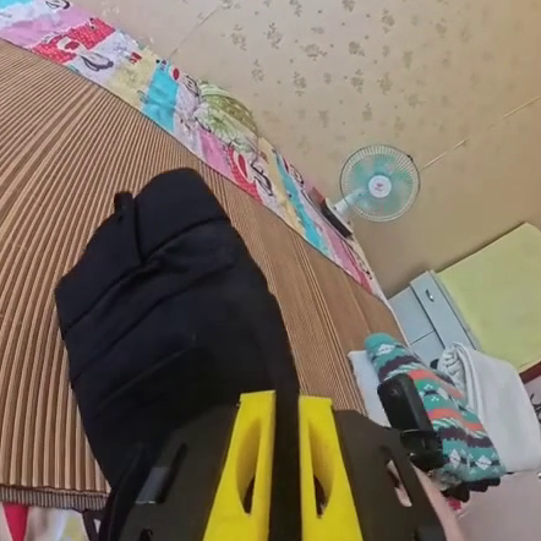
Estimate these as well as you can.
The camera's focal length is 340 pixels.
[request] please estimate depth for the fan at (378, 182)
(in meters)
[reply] 1.76
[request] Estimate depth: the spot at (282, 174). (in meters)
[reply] 1.68
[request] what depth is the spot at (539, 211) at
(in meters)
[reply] 2.40
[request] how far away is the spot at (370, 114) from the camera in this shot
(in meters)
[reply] 1.85
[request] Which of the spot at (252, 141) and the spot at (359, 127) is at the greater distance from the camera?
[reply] spot at (359, 127)
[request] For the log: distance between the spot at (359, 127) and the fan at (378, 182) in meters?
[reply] 0.38
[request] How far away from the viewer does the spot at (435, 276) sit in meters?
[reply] 2.65
